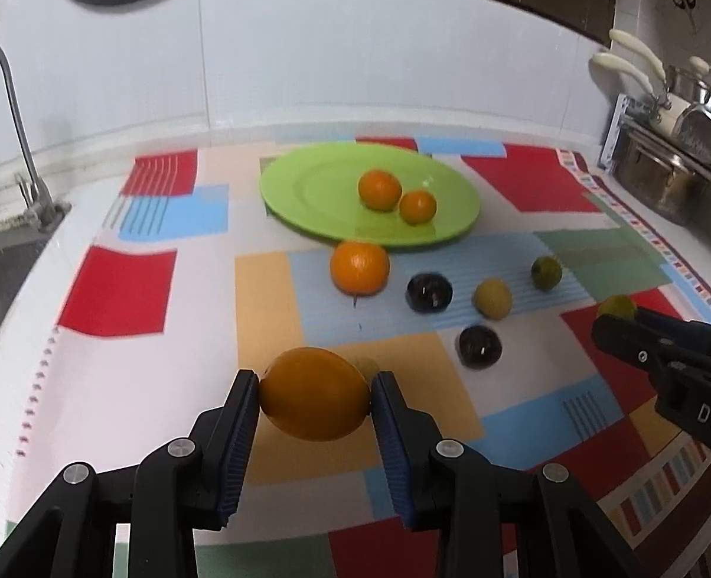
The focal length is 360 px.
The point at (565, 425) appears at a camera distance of 18.3 centimeters.
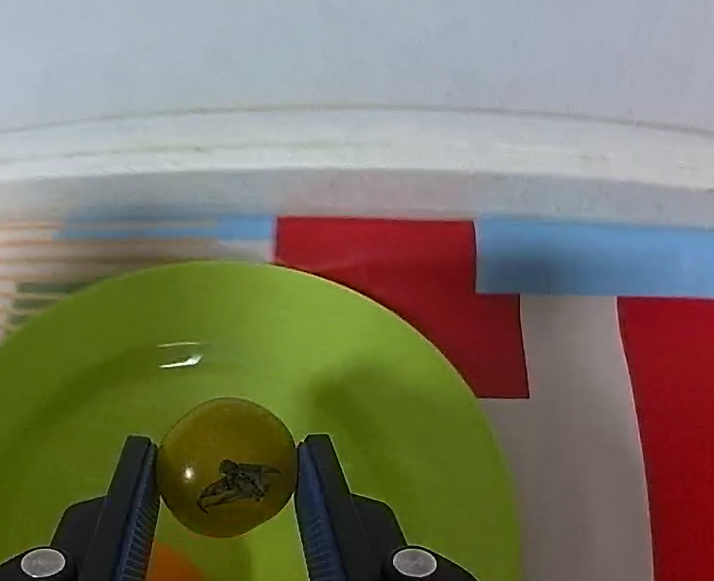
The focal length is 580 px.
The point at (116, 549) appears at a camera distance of 7.4 centimeters.
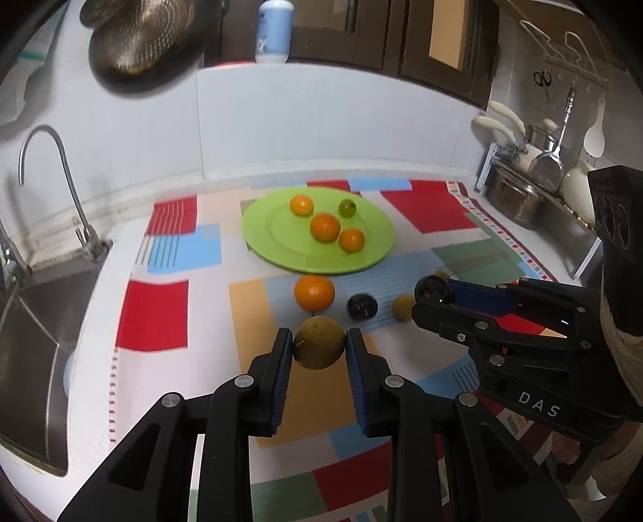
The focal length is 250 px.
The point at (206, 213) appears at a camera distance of 37.5 centimeters.
